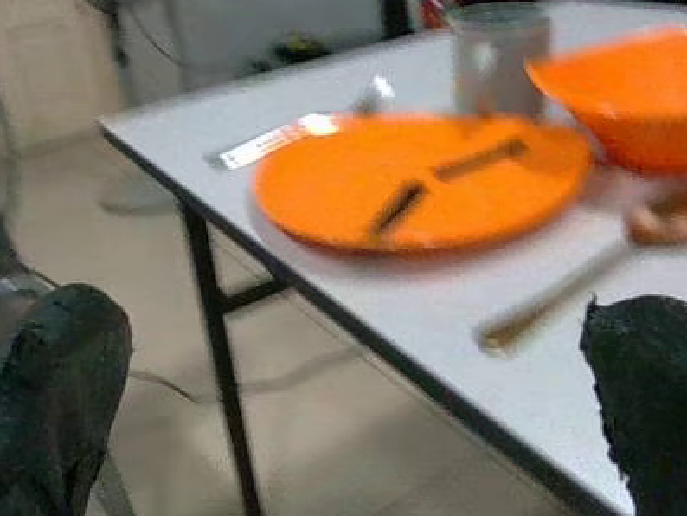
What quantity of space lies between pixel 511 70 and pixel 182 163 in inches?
10.89

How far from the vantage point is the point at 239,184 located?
53.7 cm

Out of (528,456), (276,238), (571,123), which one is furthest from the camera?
(571,123)

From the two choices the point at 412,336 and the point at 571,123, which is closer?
the point at 412,336

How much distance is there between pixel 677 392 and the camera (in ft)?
0.256

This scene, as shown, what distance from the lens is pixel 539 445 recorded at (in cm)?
27.9

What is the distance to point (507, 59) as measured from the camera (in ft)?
1.777

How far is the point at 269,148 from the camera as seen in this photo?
59.5cm

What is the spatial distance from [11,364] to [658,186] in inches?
18.51

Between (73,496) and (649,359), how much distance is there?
68 millimetres

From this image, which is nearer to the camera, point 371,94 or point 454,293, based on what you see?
point 454,293

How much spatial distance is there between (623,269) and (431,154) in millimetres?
193

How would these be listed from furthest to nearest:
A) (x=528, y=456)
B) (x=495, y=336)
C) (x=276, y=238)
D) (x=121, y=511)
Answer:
(x=121, y=511) > (x=276, y=238) > (x=495, y=336) > (x=528, y=456)

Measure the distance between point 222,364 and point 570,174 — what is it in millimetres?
512

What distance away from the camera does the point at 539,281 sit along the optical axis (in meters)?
0.386

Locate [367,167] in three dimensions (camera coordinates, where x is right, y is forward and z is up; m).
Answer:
(0.018, 0.533, 0.068)

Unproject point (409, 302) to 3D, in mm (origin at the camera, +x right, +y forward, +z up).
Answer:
(35, 380, -24)

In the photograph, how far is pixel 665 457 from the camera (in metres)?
0.082

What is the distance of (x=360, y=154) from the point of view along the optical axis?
1.818 ft

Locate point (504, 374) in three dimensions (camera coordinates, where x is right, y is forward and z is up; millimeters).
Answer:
(73, 321, -53)

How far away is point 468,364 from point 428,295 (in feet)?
0.206

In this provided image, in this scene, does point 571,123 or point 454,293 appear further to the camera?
point 571,123

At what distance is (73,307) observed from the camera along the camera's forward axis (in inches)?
3.34
